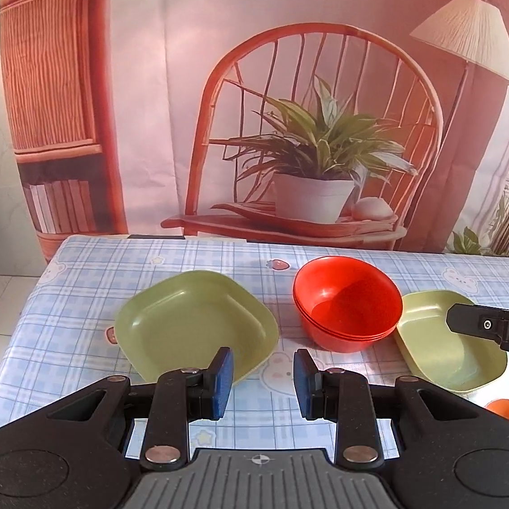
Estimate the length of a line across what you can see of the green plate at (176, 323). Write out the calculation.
Actual size ≈ 16.6 cm
Opposite edges: (114, 327), (277, 325)
Size in the image = √((277 - 114)² + (327 - 325)²) = 163 px
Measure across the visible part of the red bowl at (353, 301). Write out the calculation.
Actual size ≈ 12.0 cm
Opposite edges: (297, 272), (396, 322)
Size in the image = √((396 - 297)² + (322 - 272)²) = 111 px
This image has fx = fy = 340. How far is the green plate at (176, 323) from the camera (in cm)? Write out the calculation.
Distance = focal length · actual size / size in the image = 340 · 16.6 / 163 = 34.6 cm
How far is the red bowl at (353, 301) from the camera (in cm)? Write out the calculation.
Distance = focal length · actual size / size in the image = 340 · 12.0 / 111 = 36.8 cm
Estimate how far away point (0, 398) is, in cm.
25.6
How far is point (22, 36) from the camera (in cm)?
31.1
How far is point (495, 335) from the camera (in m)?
0.16
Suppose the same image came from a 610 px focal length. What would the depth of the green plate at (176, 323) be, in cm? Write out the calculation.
Distance = focal length · actual size / size in the image = 610 · 16.6 / 163 = 62.1 cm
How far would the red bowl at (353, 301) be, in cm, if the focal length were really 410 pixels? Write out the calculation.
Distance = focal length · actual size / size in the image = 410 · 12.0 / 111 = 44.3 cm
